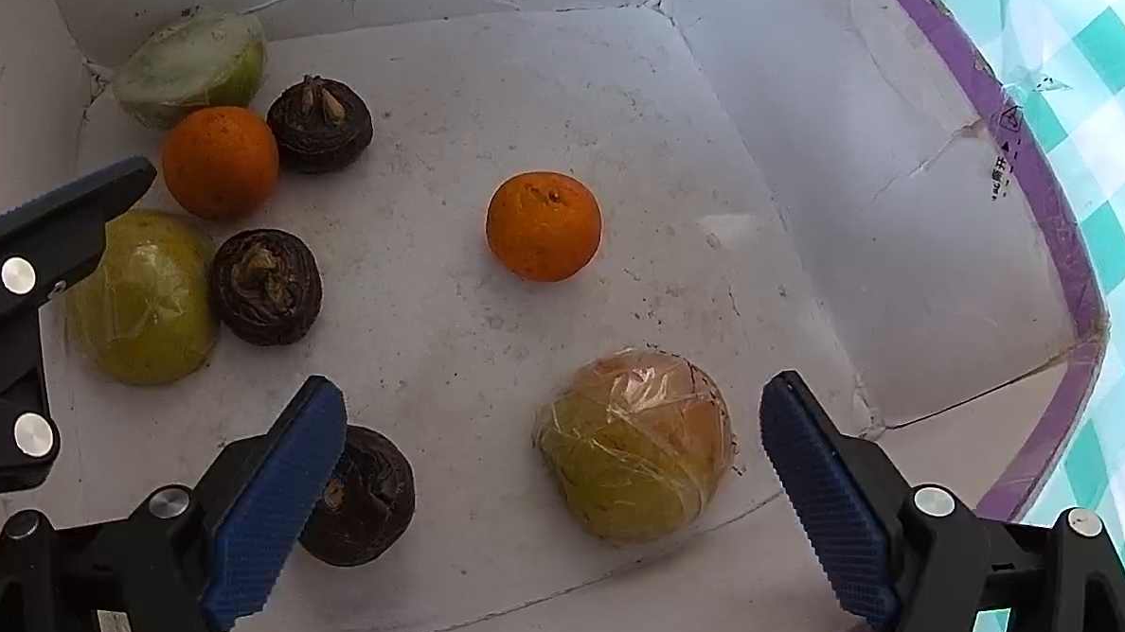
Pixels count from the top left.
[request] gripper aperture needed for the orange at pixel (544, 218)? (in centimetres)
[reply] 3.8 centimetres
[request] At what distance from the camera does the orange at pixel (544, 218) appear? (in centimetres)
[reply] 18.7 centimetres
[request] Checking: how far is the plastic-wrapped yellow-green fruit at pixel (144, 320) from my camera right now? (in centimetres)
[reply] 14.4 centimetres
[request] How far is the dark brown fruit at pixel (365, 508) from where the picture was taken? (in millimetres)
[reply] 136 millimetres
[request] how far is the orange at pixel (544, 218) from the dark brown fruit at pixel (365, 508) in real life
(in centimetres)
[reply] 10.4 centimetres
